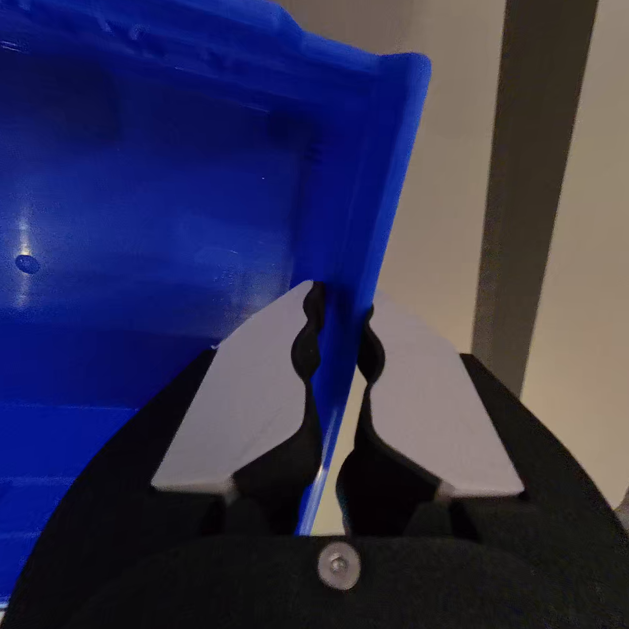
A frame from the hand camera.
Let me know the depth of the point at (28, 83). Answer in m. Format: JSON
Answer:
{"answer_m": 0.152}
Work out which of the point at (458, 111) and the point at (400, 312) is closer to the camera. Format: JSON
Answer:
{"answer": "point at (400, 312)"}
How far does the camera sit from the point at (272, 279) in m? Format: JSON
Answer:
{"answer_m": 0.200}
If I'm looking through this camera, how far away is the point at (11, 396) in m? Format: JSON
Answer:
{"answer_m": 0.211}
What distance is the point at (512, 353) from the camera at in m? Format: JSON
Answer:
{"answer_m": 0.255}
What is the depth value of the point at (55, 313) in m? Format: JSON
Answer:
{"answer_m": 0.194}
